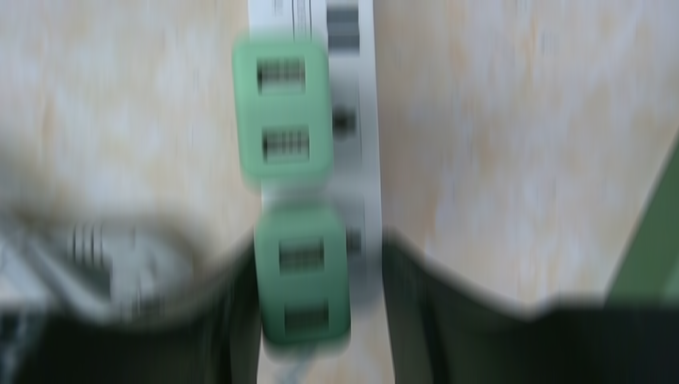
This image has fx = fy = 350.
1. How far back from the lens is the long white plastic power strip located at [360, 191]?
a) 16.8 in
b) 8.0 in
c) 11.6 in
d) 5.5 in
d
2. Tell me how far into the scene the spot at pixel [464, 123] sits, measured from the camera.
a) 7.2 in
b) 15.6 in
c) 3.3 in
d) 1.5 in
a
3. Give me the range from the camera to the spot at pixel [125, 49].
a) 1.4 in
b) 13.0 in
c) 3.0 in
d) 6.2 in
d
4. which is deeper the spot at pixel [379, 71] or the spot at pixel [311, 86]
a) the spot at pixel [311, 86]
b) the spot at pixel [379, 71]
b
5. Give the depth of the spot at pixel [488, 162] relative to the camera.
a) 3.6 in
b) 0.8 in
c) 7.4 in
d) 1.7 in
c
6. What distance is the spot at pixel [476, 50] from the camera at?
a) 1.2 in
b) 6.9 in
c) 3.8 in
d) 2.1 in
b
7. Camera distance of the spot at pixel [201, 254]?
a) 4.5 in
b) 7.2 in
b
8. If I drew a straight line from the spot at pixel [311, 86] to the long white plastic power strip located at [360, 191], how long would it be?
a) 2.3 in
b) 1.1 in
a
